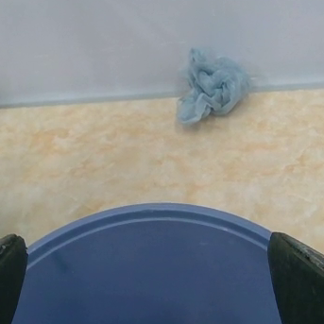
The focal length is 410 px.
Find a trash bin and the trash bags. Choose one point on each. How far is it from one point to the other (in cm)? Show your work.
Trash bin: pixel (148, 210), depth: about 27.2 cm
Trash bags: pixel (212, 86), depth: about 65.1 cm
Gap across the image: about 19.8 cm
Depth gap = 65.1 - 27.2 = 37.9 cm
Total distance = sqrt(gap across the image^2 + depth gap^2) = sqrt(19.8^2 + 37.9^2) = 42.8 cm
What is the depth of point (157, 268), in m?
0.308
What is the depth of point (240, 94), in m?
0.668
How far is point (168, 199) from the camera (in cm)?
61.6
